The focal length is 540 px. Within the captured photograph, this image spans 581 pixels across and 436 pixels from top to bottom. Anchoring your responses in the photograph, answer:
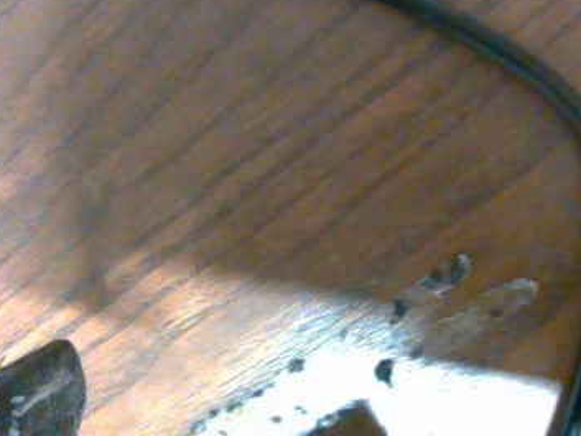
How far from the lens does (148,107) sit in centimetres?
10.5

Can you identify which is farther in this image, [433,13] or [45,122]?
[45,122]

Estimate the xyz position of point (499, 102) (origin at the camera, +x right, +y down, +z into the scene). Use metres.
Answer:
(0.036, -0.020, 0.087)

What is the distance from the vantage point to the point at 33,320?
0.123 meters

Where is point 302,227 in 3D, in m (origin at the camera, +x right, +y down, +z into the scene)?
(0.002, 0.002, 0.102)

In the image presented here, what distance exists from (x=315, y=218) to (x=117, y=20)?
5.3 cm

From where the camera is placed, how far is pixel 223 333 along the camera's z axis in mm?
111

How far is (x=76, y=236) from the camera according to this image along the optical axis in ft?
0.379

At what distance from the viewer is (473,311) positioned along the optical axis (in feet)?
0.315

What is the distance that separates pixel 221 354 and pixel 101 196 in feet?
0.132

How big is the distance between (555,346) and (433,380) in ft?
0.077

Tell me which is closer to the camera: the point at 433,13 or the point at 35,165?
the point at 433,13

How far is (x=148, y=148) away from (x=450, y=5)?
2.43 inches

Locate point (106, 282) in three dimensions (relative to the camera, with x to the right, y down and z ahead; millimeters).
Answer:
(-38, 13, 116)

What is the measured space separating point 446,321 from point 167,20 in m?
0.076

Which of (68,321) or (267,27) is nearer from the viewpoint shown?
(267,27)

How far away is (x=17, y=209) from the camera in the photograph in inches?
4.65

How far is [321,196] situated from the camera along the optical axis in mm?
99

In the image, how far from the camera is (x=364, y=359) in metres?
0.104

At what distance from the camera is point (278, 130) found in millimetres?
99
